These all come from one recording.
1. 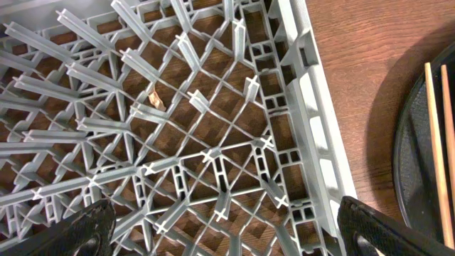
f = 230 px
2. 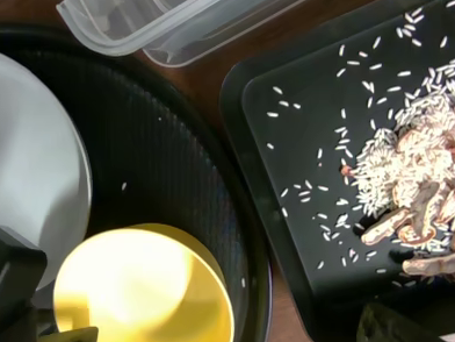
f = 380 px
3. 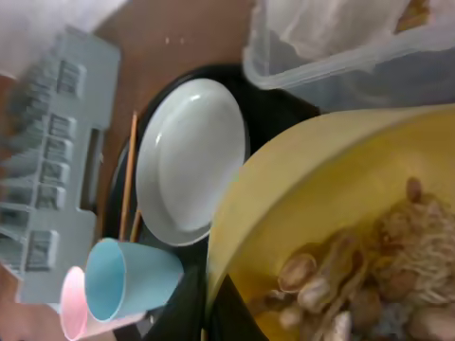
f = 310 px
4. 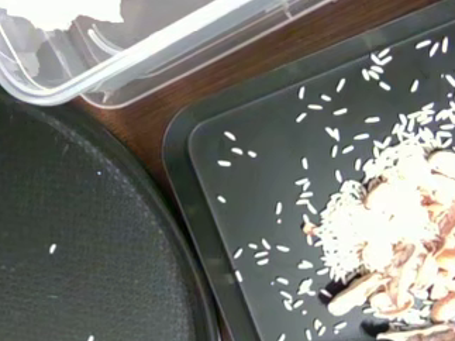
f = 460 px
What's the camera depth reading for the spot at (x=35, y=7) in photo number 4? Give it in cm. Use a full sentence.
The spot at (x=35, y=7) in photo number 4 is at a depth of 17.7 cm.

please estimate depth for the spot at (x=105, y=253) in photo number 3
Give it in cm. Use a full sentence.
The distance from the camera to the spot at (x=105, y=253) in photo number 3 is 31.0 cm.

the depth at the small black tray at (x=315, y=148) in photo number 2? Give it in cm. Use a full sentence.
The camera is separated from the small black tray at (x=315, y=148) in photo number 2 by 24.7 cm.

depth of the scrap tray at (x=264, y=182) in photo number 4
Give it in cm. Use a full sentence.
The scrap tray at (x=264, y=182) in photo number 4 is at a depth of 25.9 cm.

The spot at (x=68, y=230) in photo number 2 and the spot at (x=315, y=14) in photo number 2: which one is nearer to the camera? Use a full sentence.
The nearer to the camera, of the spot at (x=68, y=230) in photo number 2 and the spot at (x=315, y=14) in photo number 2, is the spot at (x=315, y=14) in photo number 2.

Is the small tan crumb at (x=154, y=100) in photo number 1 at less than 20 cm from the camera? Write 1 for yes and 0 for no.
0

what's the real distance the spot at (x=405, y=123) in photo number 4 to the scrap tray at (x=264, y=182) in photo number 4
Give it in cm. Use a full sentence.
The segment joining the spot at (x=405, y=123) in photo number 4 and the scrap tray at (x=264, y=182) in photo number 4 has a length of 7.7 cm.

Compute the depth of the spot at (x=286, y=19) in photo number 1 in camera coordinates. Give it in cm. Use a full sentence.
In camera coordinates, the spot at (x=286, y=19) in photo number 1 has a depth of 22.7 cm.

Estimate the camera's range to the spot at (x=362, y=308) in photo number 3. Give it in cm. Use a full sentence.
The spot at (x=362, y=308) in photo number 3 is at a depth of 14.1 cm.

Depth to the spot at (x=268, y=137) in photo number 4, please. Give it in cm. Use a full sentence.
The spot at (x=268, y=137) in photo number 4 is at a depth of 25.7 cm.

